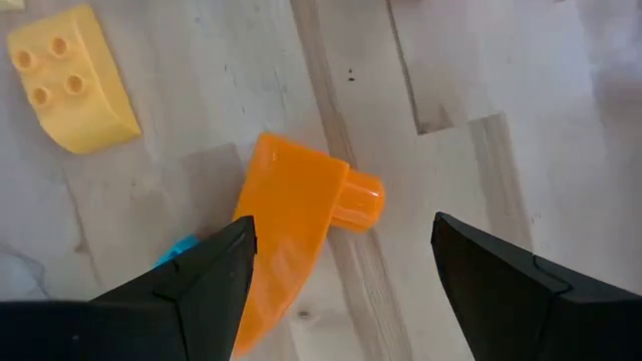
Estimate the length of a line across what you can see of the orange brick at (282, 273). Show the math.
Actual size ≈ 8.4 cm
Edges: (258, 340), (327, 154)
Size in pixels = √((327 − 258)² + (340 − 154)²) = 198 px
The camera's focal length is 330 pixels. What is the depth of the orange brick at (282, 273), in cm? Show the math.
Depth = focal length × actual size / size in pixels = 330 × 8.4 / 198 = 14.0 cm
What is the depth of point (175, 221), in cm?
16.5
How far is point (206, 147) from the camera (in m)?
0.161
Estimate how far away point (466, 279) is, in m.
0.086
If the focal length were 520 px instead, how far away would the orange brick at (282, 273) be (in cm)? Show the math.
Depth = focal length × actual size / size in pixels = 520 × 8.4 / 198 = 22.1 cm
